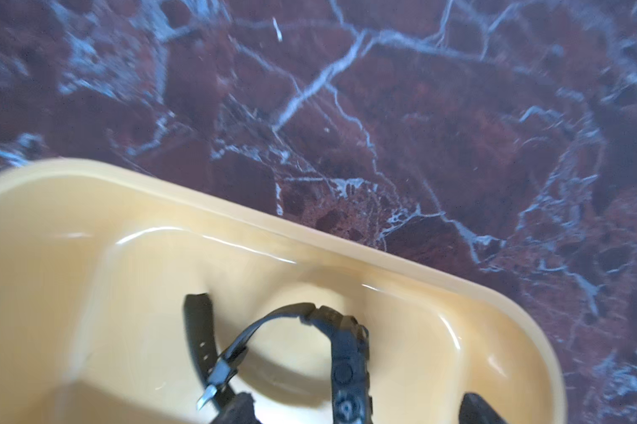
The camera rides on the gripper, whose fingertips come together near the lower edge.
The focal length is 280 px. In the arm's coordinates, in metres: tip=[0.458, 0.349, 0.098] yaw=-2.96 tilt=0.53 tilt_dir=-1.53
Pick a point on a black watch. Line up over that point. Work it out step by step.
Black watch: pixel (346, 374)
Going straight down, the gripper lands at: (351, 374)
Offset right in the picture ≈ -0.002 m
Offset up in the picture ≈ 0.000 m
Picture right, in the arm's axes = (cos(yaw), sin(yaw)) = (cos(-2.96), sin(-2.96)) = (-0.984, -0.181)
Picture up, in the arm's axes = (-sin(yaw), cos(yaw)) = (0.181, -0.984)
Move = offset right * picture right + offset up * picture up = -0.002 * (-0.984, -0.181) + 0.000 * (0.181, -0.984) = (0.002, 0.000) m
New position = tip + move = (0.458, 0.349) + (0.002, 0.000) = (0.460, 0.349) m
Distance to move = sqrt(0.002^2 + 0.000^2) = 0.002 m
Lined up to begin with (within 0.02 m)? 0.002 < 0.02, so yes
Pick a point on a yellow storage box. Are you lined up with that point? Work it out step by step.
Yellow storage box: pixel (92, 261)
Going straight down, the gripper lands at: (351, 374)
Offset right in the picture ≈ -0.137 m
Offset up in the picture ≈ 0.045 m
Picture right, in the arm's axes = (cos(yaw), sin(yaw)) = (cos(-2.96), sin(-2.96)) = (-0.984, -0.181)
Picture up, in the arm's axes = (-sin(yaw), cos(yaw)) = (0.181, -0.984)
Move = offset right * picture right + offset up * picture up = -0.137 * (-0.984, -0.181) + 0.045 * (0.181, -0.984) = (0.143, -0.019) m
New position = tip + move = (0.458, 0.349) + (0.143, -0.019) = (0.601, 0.330) m
Distance to move = sqrt(0.143^2 + (-0.019)^2) = 0.144 m
Lined up (within 0.02 m)? 0.144 >= 0.02, so no
